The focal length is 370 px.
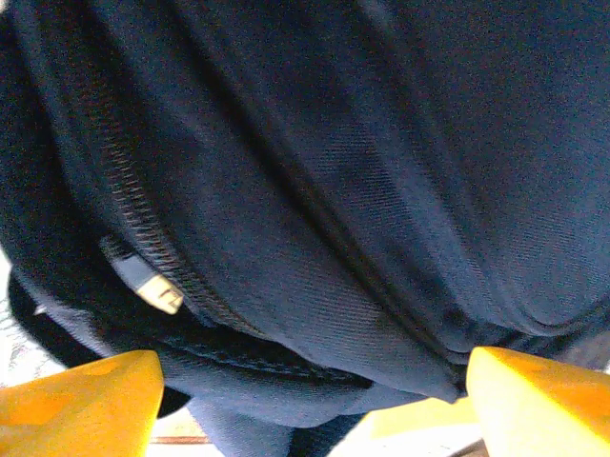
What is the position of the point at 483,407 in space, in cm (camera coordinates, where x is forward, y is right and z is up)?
(8.6, 4.1, -4.2)

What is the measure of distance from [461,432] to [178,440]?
0.969 feet

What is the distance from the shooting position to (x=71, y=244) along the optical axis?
112 mm

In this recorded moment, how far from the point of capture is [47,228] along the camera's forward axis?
0.352ft

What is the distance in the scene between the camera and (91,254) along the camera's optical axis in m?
0.117

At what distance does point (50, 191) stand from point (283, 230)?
6.9 cm

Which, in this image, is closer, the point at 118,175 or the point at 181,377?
the point at 118,175

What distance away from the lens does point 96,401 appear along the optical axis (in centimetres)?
6.7

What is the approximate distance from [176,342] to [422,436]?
347 mm

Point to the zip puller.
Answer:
[153, 288]

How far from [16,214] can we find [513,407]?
0.433ft

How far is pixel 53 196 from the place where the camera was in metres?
0.108

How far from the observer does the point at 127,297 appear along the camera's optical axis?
0.395 ft

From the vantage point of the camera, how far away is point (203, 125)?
98 mm

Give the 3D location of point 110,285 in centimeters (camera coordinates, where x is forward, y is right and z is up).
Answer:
(11.8, -6.4, -1.8)

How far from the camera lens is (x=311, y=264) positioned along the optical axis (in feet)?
0.363

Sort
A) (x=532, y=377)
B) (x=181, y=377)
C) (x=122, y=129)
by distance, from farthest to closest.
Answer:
(x=181, y=377), (x=122, y=129), (x=532, y=377)

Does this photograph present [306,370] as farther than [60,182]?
Yes
